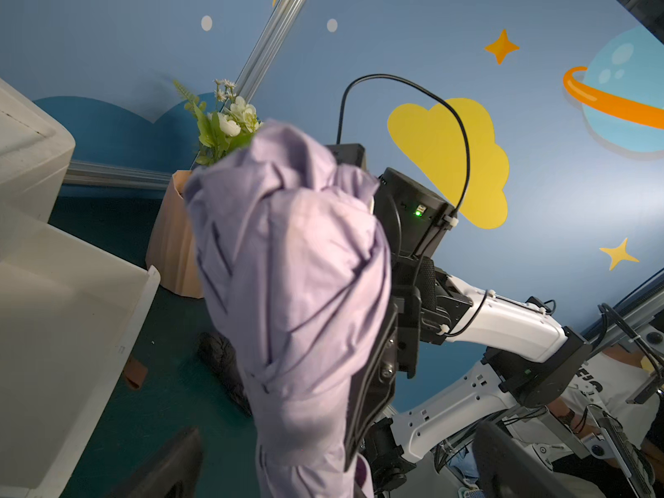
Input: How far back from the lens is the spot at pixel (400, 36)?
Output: 64.8 cm.
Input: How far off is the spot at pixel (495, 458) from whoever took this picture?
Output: 7.3 cm.
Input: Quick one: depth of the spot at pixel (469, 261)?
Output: 66.8 cm.
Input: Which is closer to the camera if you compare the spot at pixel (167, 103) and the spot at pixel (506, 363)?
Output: The spot at pixel (506, 363).
